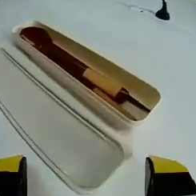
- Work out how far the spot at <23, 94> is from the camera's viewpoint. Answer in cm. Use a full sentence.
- The distance between the lens and the spot at <23, 94> is 17.7 cm.
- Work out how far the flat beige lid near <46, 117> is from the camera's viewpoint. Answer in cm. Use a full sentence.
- The distance between the lens and the flat beige lid near <46, 117> is 16.1 cm.
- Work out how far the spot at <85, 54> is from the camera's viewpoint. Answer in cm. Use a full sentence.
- The distance between the lens and the spot at <85, 54> is 20.0 cm.
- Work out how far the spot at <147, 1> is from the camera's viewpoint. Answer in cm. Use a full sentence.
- The distance between the lens and the spot at <147, 1> is 45.6 cm.
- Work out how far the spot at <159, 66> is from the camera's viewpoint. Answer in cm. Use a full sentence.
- The distance between the lens and the spot at <159, 66> is 23.0 cm.
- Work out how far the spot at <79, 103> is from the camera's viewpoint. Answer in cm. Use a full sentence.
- The distance between the lens and the spot at <79, 103> is 17.6 cm.
